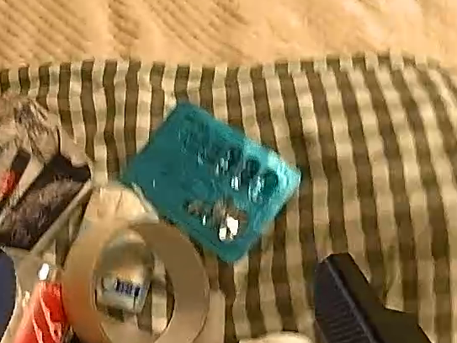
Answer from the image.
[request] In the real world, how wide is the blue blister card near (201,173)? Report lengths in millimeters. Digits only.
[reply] 95
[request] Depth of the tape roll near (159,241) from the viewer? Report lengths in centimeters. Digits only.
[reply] 30.2
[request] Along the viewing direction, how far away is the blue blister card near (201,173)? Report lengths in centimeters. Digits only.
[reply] 31.7
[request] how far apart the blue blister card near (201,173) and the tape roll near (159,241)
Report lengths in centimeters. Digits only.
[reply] 4.9
